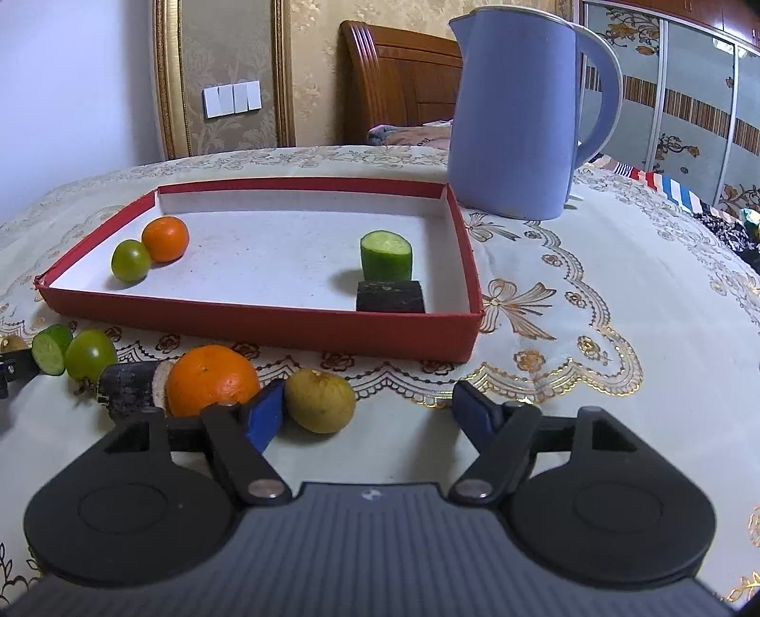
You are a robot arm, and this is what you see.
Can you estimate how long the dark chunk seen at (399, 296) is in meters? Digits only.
0.032
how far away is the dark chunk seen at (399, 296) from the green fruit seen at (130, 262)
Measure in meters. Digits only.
0.207
